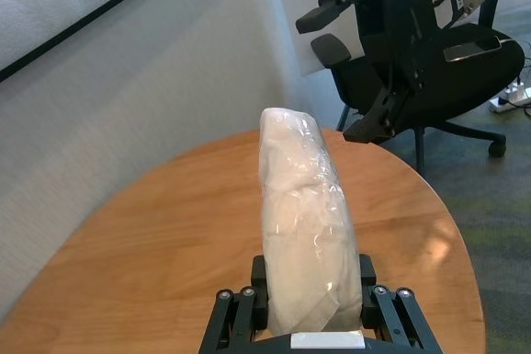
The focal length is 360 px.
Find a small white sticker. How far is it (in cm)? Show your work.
Pixel: (300, 340)
Endpoints: (290, 341), (363, 339)
Span in pixels = sqrt((363 - 290)^2 + (341 - 339)^2) = 73 px
Real span: about 2.3 cm
Distance from the camera = focal length * real span / span in pixels = 360 * 2.3 / 73 = 11.3 cm
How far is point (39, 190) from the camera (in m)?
0.548
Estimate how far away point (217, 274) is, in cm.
43.2
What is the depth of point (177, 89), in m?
0.811
